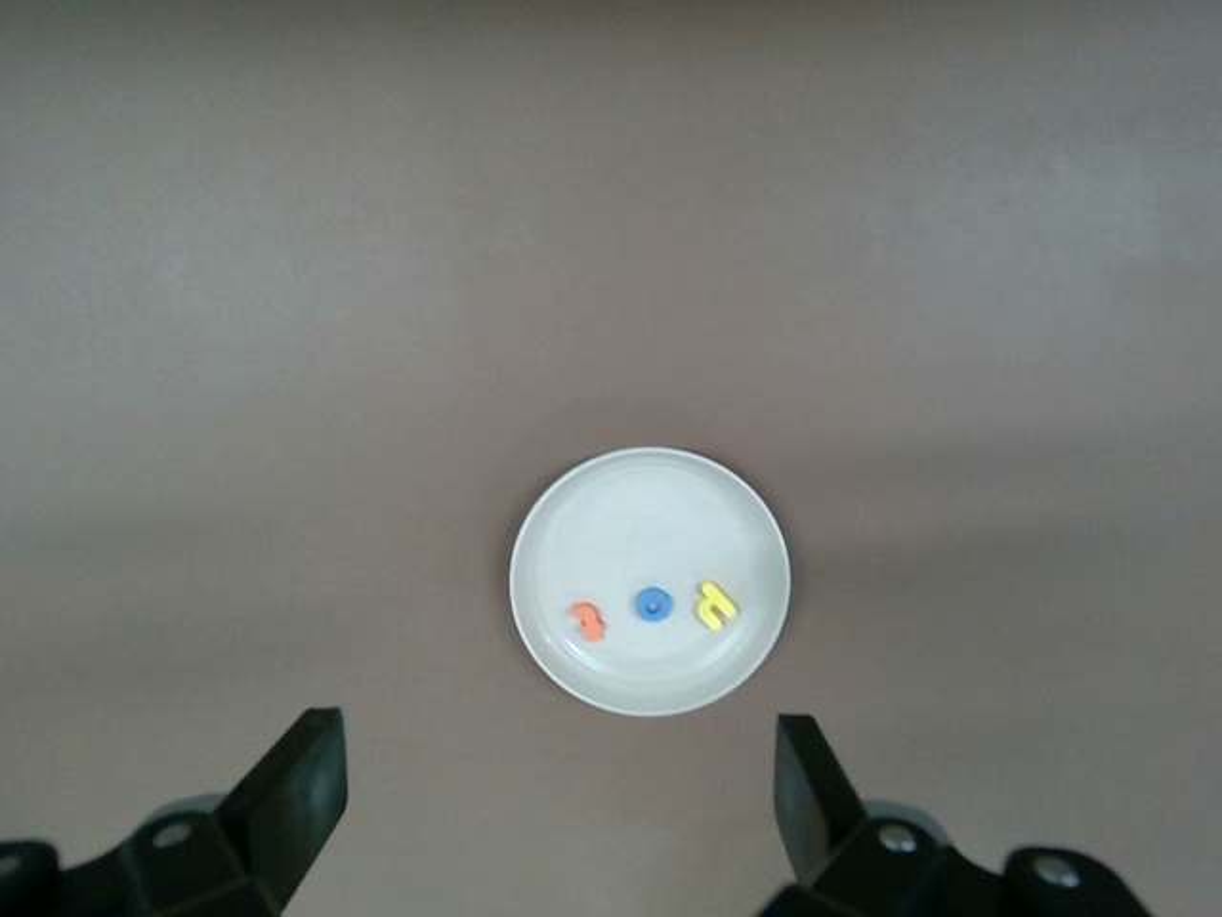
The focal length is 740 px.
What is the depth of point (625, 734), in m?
0.566
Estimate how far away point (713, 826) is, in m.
0.579
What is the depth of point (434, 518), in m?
0.539
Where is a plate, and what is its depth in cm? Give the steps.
Position in the image: (638, 530)
Endpoints: (510, 581), (789, 581)
Size in the image = 789 − 510 = 279 px
Actual size ≈ 19.8 cm
Depth = focal length × actual size ÷ size in the image = 740 × 19.8 ÷ 279 = 52.5 cm
